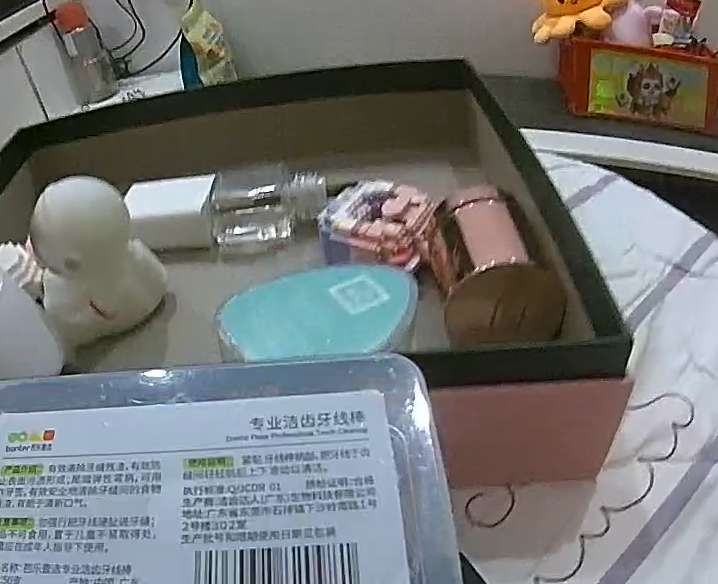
depth of the spot at pixel (583, 48) relative to the white bust at pixel (92, 266), how much more
approx. 32.4 inches
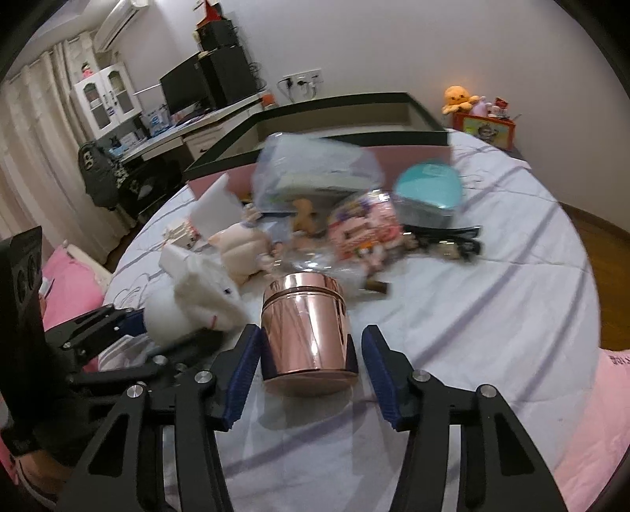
depth of the spot at pixel (320, 237) relative to the spot at pixel (262, 438), how much more
approx. 3.3 inches
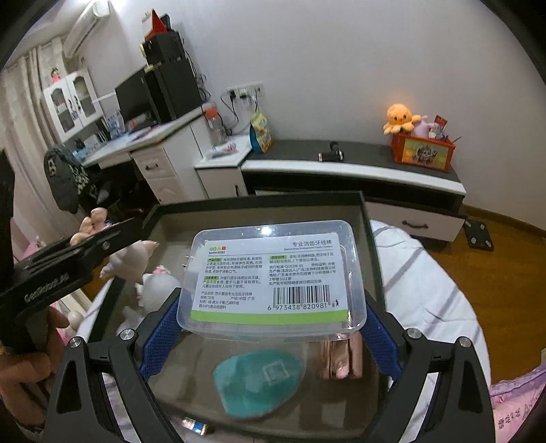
depth of the spot at pixel (334, 83) relative to the pinkish metallic cylinder at pixel (338, 361), how much more
approx. 29.6 inches
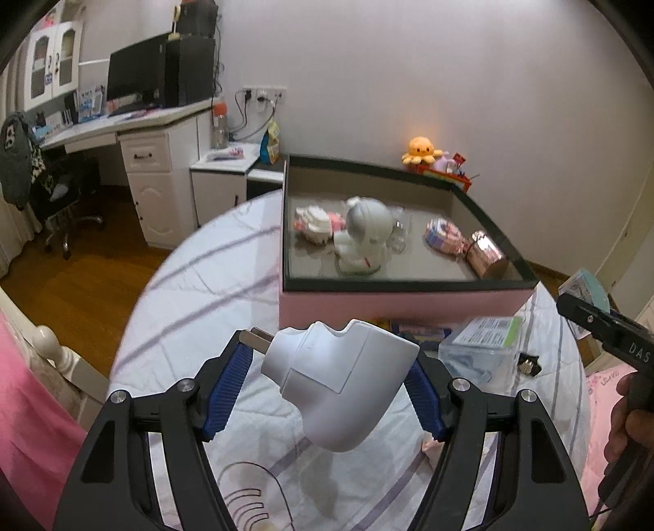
depth of the spot at pixel (280, 165) relative to the striped white bedsheet at pixel (196, 294), how much more
approx. 39.4 inches
